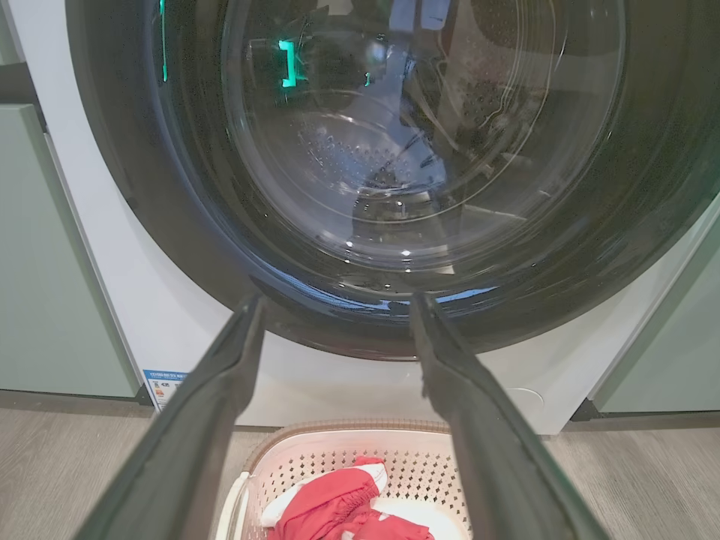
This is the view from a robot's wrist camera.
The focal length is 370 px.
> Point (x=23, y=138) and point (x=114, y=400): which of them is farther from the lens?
Point (x=114, y=400)
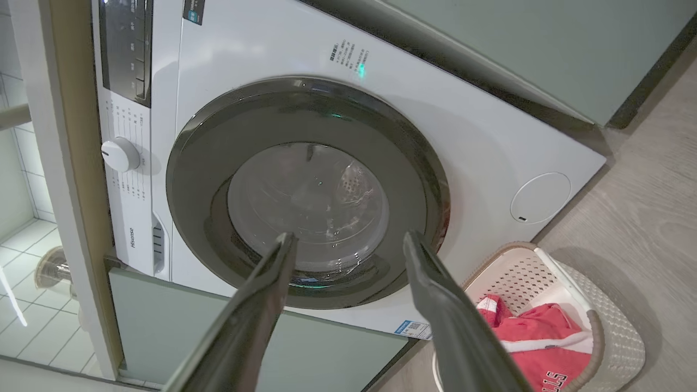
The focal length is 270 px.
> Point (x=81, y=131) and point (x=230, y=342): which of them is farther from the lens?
Point (x=81, y=131)
